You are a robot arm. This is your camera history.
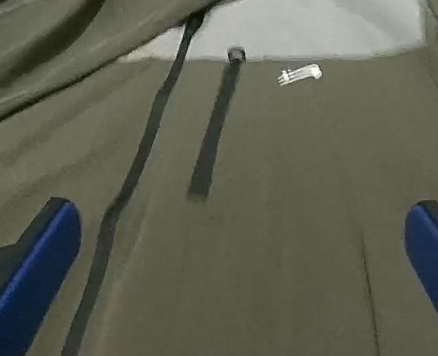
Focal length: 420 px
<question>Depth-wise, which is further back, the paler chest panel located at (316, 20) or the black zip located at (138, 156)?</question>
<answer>It would be the paler chest panel.</answer>
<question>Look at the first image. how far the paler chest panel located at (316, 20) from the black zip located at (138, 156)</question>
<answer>Roughly 24 centimetres in a straight line.</answer>
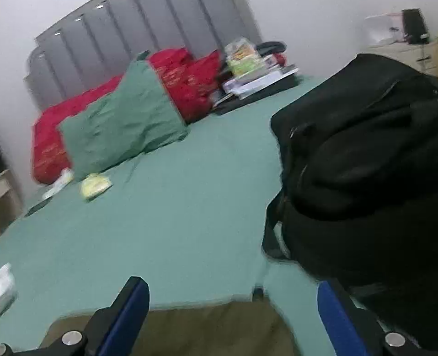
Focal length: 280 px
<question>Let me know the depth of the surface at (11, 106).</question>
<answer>159 centimetres.</answer>
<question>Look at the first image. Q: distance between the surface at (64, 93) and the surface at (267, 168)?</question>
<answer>Estimated: 24 centimetres.</answer>
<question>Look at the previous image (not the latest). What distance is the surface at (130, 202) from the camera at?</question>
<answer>That's 32 centimetres.</answer>
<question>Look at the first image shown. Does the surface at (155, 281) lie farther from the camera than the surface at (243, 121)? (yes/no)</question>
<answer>no</answer>
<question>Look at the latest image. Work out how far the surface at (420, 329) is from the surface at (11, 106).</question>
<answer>It comes to 230 centimetres.</answer>
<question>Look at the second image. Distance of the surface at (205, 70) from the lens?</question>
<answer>114 centimetres.</answer>
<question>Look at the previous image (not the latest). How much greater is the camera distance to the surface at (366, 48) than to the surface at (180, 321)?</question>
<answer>13 centimetres, approximately.</answer>
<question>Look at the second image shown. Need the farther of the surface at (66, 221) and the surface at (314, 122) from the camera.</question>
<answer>The surface at (66, 221).</answer>
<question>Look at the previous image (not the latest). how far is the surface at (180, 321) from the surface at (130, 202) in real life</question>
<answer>They're about 11 centimetres apart.</answer>
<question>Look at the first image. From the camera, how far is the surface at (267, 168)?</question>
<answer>I'd say 32 centimetres.</answer>
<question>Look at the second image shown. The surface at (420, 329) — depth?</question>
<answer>The depth is 13 centimetres.</answer>
